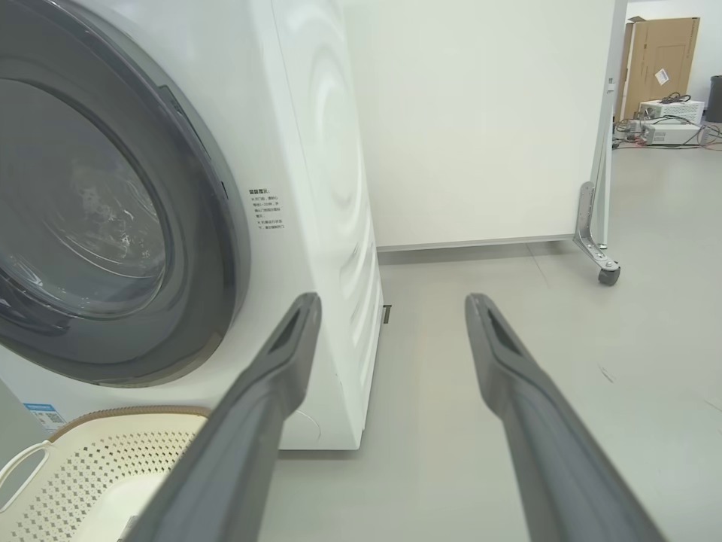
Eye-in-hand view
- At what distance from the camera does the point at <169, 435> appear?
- 58.9 centimeters
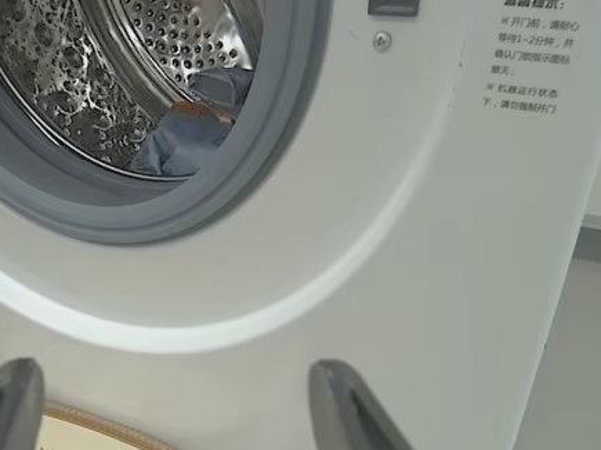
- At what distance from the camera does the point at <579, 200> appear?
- 33.9 centimeters
